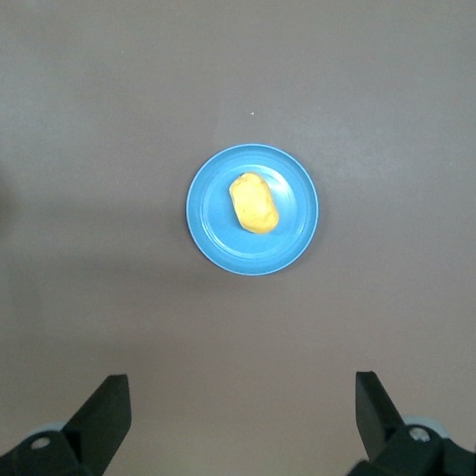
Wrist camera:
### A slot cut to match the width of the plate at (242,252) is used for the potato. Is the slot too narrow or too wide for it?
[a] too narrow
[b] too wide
[b]

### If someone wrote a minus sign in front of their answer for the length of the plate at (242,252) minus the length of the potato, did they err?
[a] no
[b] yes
[b]

